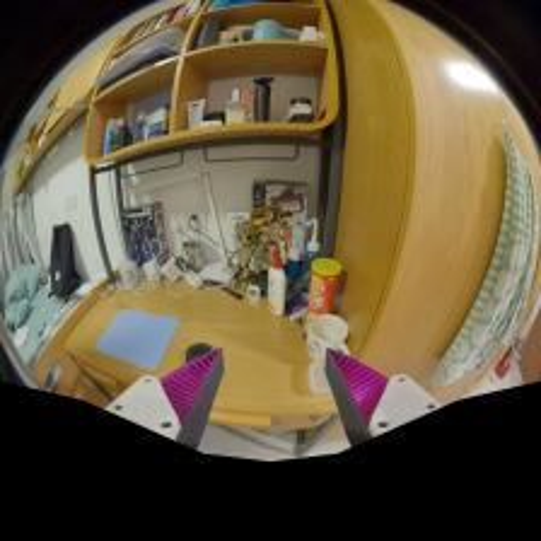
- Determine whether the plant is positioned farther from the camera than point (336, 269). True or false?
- true
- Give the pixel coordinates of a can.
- (324, 283)
